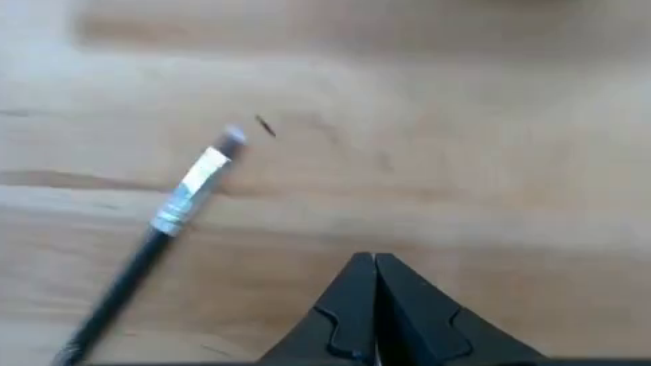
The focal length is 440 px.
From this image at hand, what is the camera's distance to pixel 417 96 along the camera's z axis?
0.466 feet

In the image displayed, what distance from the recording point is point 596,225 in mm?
135

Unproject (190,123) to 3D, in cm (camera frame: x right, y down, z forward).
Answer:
(-4.4, -2.0, 14.5)

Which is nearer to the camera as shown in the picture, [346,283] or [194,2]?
[346,283]

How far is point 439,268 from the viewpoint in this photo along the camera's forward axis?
13.6cm

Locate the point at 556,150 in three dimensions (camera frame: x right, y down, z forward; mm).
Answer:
(74, -11, 138)

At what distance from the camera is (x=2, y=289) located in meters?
0.14

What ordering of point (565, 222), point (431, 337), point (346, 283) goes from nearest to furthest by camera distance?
point (431, 337)
point (346, 283)
point (565, 222)

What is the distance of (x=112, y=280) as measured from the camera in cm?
14.1

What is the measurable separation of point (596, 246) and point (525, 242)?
0.074 feet

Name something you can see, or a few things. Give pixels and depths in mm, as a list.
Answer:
- brush (148, 246): 140 mm

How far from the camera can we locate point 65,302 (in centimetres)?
14.1

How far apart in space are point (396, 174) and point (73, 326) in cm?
11.4

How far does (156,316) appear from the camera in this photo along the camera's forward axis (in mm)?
139

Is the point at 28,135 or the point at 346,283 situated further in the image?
the point at 28,135

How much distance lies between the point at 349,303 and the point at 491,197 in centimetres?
8.1

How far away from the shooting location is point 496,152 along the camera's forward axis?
0.455 feet

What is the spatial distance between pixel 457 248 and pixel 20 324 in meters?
0.14
